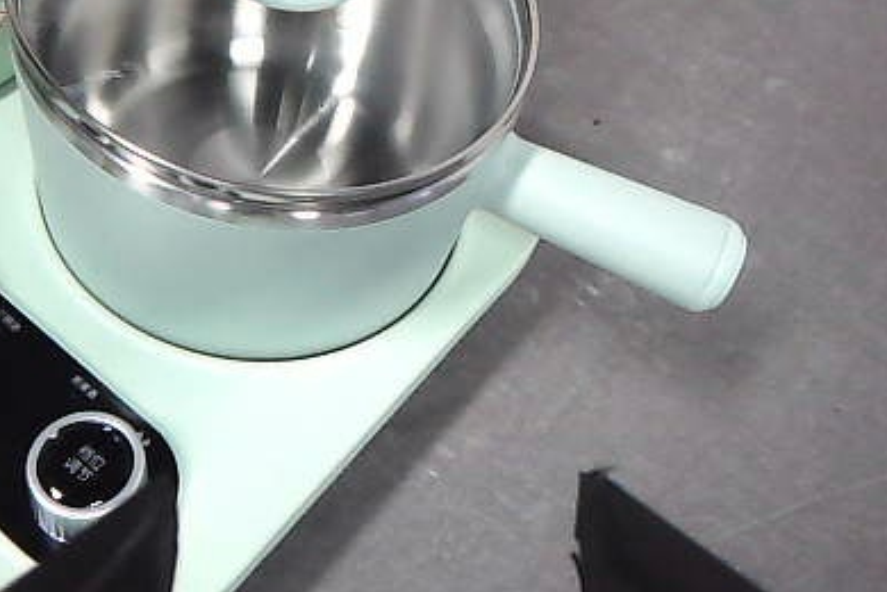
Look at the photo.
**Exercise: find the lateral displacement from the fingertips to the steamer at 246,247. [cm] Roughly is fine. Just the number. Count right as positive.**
-4

